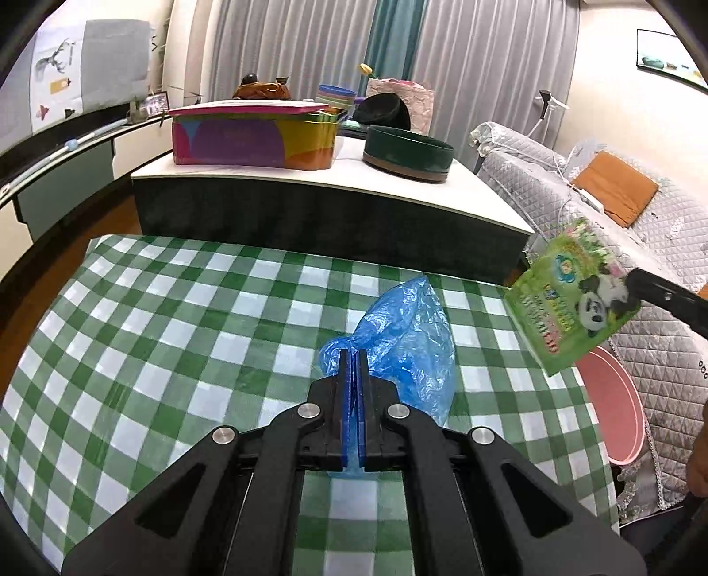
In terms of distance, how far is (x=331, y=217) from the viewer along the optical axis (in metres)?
0.322

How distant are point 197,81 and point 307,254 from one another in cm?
184.9

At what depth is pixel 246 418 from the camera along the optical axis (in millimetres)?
182

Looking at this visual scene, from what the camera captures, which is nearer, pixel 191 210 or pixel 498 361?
pixel 498 361

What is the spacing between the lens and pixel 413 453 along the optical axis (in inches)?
2.37

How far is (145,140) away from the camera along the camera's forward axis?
3.261ft

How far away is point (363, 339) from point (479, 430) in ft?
0.250

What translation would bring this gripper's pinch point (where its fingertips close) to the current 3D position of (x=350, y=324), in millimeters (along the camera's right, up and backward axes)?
(-4, -2, -144)

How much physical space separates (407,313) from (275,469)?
112 millimetres

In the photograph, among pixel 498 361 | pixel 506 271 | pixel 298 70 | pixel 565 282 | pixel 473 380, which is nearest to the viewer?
pixel 565 282

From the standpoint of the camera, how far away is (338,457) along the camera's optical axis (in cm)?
6.4

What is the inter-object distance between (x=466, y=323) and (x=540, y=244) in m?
0.886

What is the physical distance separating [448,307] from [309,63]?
6.867 ft

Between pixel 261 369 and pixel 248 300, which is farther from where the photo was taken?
pixel 248 300

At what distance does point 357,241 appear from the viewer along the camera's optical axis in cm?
34.3

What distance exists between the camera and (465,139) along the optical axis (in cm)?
182.1

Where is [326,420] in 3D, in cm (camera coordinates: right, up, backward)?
(-0.9, -4.1, -7.8)

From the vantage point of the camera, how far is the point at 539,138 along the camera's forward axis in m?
1.605

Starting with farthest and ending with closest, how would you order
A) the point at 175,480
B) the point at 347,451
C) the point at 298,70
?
the point at 298,70
the point at 347,451
the point at 175,480

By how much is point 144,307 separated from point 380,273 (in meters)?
0.289

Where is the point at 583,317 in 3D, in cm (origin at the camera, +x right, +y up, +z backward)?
(18.4, -2.3, -16.0)

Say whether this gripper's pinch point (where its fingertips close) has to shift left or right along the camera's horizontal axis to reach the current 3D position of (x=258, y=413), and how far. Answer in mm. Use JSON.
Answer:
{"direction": "left", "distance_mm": 75}

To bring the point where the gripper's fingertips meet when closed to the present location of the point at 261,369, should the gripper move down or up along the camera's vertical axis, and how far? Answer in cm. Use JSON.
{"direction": "down", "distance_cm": 3.5}

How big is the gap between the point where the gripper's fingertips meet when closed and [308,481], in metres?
0.108

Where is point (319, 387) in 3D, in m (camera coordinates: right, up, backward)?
(-0.013, -0.036, -0.094)

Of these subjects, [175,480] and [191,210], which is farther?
[191,210]

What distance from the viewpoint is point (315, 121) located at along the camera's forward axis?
0.926 feet
